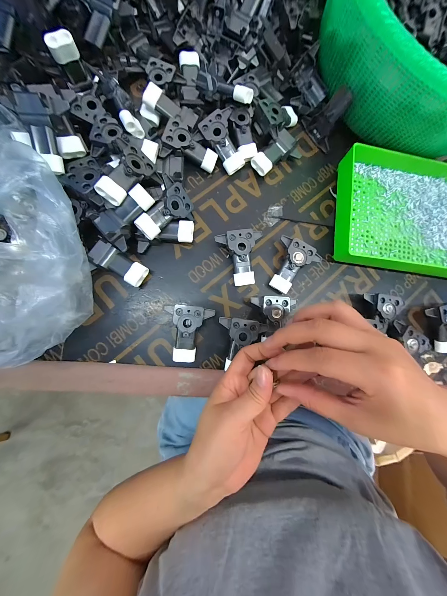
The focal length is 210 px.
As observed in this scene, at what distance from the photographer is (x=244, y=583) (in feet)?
0.532

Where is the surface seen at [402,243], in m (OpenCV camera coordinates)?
(0.246, -0.075, 0.284)

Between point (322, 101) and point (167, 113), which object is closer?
point (167, 113)

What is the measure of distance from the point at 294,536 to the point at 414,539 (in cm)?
10.6

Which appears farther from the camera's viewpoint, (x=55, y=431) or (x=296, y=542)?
(x=55, y=431)

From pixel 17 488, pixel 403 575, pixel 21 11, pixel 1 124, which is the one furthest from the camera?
pixel 17 488

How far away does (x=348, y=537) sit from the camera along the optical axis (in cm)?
17.8

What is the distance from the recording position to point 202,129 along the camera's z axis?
0.825 ft

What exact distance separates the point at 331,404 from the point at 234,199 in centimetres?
25.2

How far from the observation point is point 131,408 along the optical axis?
0.884m

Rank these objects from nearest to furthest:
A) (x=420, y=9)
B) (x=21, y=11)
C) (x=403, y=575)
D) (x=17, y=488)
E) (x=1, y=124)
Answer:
(x=403, y=575) < (x=1, y=124) < (x=21, y=11) < (x=420, y=9) < (x=17, y=488)

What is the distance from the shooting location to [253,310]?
262 millimetres

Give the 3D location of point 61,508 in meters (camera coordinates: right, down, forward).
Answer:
(-0.653, 0.853, 0.831)

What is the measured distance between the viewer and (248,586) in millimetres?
161

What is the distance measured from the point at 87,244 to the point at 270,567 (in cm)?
35.9

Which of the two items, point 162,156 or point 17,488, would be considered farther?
point 17,488

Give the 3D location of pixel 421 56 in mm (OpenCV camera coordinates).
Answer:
(179, -218, 186)

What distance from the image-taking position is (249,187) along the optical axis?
27.9cm

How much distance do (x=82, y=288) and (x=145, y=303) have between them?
0.065 m

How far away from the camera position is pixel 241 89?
23.9 centimetres

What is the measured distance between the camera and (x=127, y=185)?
8.49 inches

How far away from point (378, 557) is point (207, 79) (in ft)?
1.610

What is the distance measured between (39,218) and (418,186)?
464 millimetres
